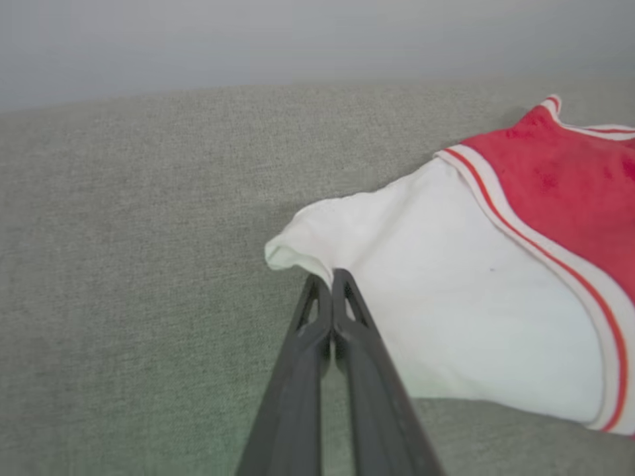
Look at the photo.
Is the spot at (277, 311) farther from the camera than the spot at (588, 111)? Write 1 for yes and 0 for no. 0
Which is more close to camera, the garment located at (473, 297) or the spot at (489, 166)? The nearer one is the garment located at (473, 297).
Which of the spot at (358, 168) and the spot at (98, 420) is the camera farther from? Looks like the spot at (358, 168).
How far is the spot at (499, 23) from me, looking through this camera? It's roughly 29.8 cm from the lens.
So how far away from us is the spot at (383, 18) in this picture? 29.0 cm.
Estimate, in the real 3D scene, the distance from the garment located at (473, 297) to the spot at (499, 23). 29.4 cm
